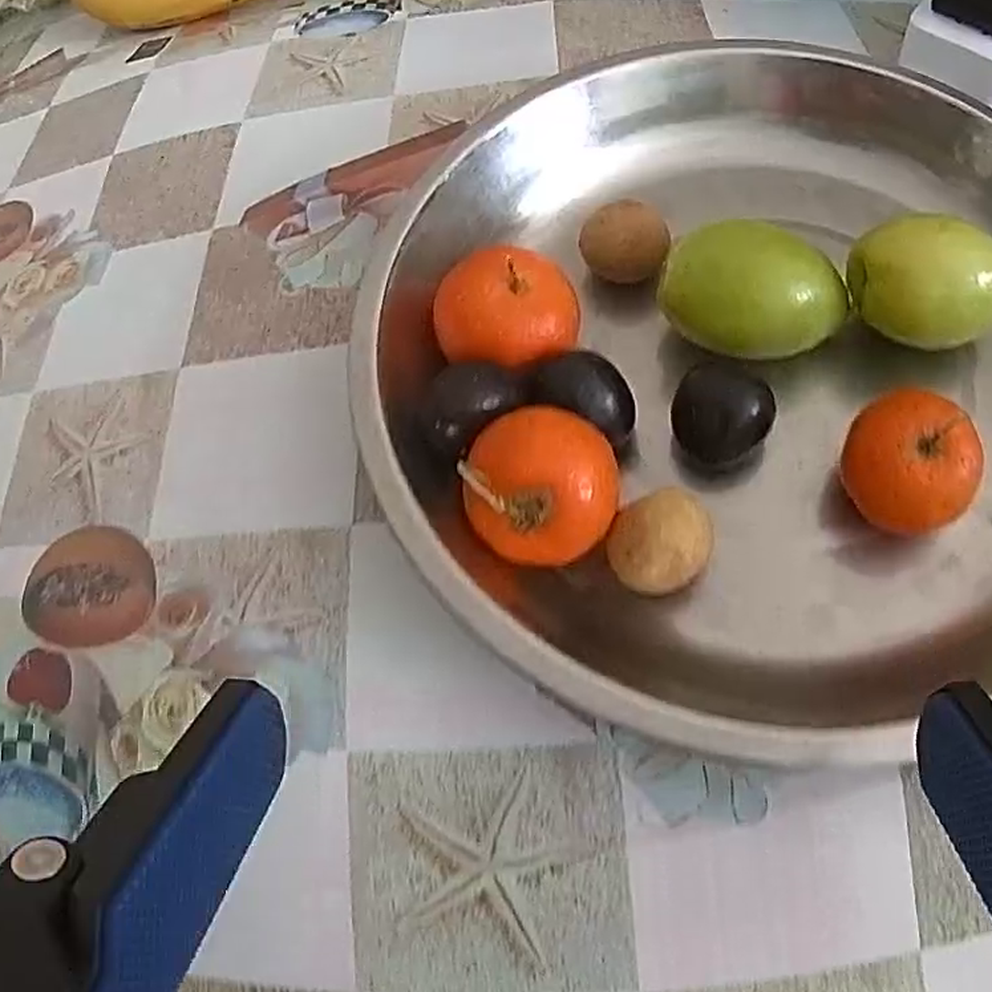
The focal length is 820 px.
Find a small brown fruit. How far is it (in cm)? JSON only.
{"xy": [661, 542], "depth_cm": 18.7}
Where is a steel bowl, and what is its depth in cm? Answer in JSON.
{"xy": [809, 650], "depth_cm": 19.2}
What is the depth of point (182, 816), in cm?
7.7
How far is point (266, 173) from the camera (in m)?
0.281
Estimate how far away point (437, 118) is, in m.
0.289
